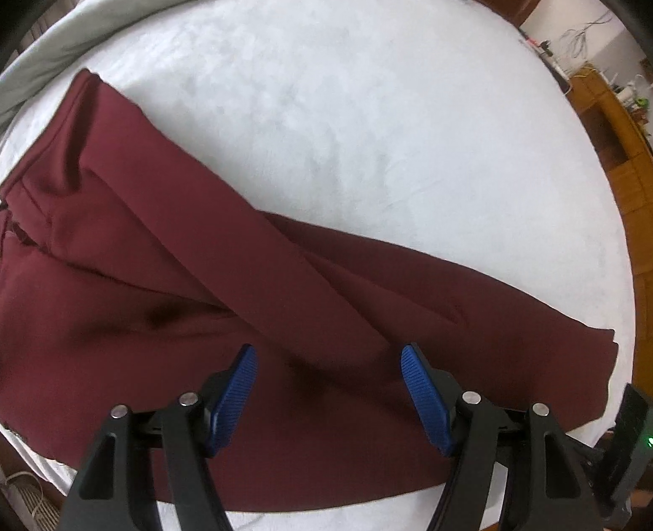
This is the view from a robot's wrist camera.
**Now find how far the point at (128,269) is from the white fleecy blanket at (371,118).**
9.9in

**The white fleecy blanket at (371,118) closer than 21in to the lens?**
Yes

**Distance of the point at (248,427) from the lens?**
5.0in

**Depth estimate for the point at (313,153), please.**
8.0in

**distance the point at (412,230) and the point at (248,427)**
7.3in

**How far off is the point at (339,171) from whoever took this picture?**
8.0in

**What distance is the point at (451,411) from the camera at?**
2.7in

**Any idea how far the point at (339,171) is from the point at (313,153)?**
1.0in

